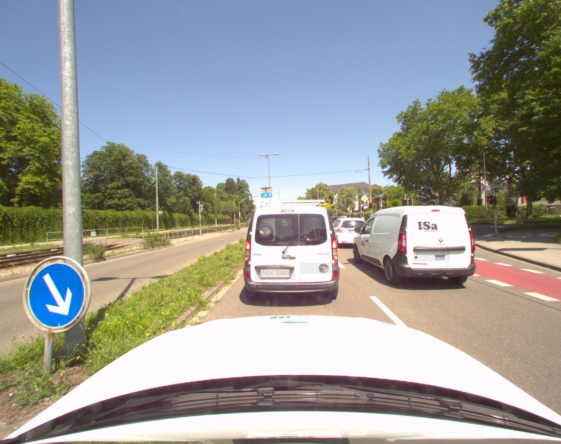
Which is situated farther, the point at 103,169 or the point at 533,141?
the point at 103,169

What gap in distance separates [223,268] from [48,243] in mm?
23376

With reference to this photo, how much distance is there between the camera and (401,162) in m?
42.2

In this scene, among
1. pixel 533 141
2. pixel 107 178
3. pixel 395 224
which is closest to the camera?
pixel 395 224

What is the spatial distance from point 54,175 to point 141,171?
20.5 metres

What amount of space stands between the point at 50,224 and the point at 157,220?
18673mm

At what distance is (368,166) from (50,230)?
39.1m

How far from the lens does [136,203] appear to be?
41658 mm

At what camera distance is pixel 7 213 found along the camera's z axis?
20281 mm

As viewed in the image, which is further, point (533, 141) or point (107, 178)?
point (107, 178)

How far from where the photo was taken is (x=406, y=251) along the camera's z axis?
17.7 ft

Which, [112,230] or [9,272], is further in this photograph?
[112,230]

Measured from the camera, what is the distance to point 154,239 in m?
15.9

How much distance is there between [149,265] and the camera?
9362 mm

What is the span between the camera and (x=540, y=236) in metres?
14.9

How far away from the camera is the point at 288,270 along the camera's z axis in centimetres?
464

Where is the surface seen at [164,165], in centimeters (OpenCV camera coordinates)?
(-1942, -928, 4397)

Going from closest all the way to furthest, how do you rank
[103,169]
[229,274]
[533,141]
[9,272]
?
[229,274]
[9,272]
[533,141]
[103,169]

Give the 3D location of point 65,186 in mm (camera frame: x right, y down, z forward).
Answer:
(-20945, -3402, 25713)

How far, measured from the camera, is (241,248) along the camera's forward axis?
11.3 metres

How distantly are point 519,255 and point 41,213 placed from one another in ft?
106

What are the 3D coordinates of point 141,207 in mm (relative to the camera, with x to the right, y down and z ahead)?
(-23633, -2345, 44638)

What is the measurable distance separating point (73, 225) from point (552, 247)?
117ft
